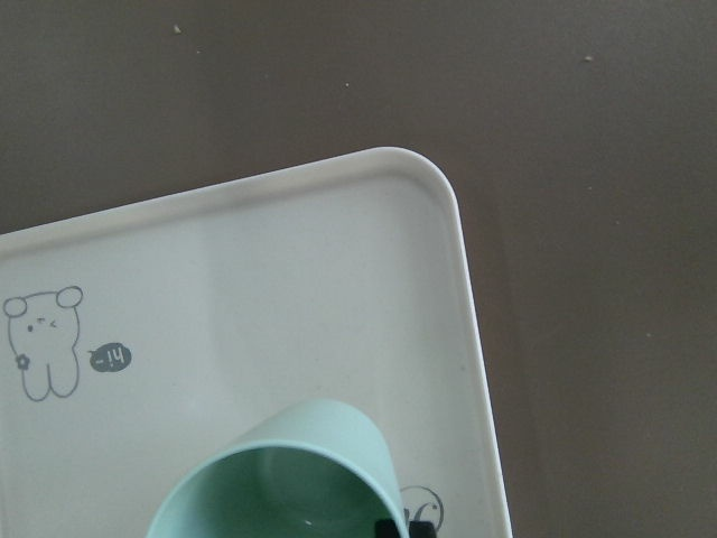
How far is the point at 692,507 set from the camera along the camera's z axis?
21.1 centimetres

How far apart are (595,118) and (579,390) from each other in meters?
0.12

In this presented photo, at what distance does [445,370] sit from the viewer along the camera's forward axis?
0.24m

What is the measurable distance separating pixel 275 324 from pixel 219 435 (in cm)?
6.7

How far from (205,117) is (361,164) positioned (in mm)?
94

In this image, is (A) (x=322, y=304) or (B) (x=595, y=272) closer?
(B) (x=595, y=272)

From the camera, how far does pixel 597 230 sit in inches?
8.84

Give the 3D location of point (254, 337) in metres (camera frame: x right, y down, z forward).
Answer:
(-0.054, 0.036, 0.268)

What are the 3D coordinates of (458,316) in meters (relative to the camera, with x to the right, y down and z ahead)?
(0.046, 0.023, 0.239)

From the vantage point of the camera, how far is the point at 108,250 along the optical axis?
0.29 m

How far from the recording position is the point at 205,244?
0.908 ft

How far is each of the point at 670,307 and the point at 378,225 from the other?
0.430 ft

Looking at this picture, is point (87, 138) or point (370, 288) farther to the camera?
point (87, 138)

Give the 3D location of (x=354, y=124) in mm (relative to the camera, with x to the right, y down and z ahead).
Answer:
(-3, -71, 257)

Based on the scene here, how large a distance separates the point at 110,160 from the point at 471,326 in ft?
0.72

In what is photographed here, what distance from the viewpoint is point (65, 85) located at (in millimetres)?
307

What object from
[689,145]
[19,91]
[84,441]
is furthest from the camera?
[19,91]

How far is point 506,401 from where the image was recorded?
23.3 centimetres

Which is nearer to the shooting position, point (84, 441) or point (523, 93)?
point (523, 93)

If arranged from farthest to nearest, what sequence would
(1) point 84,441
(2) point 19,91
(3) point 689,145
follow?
1. (2) point 19,91
2. (1) point 84,441
3. (3) point 689,145

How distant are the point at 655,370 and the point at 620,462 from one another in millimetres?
42

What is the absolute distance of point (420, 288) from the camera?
0.24 metres

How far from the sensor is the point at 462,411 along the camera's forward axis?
238 millimetres
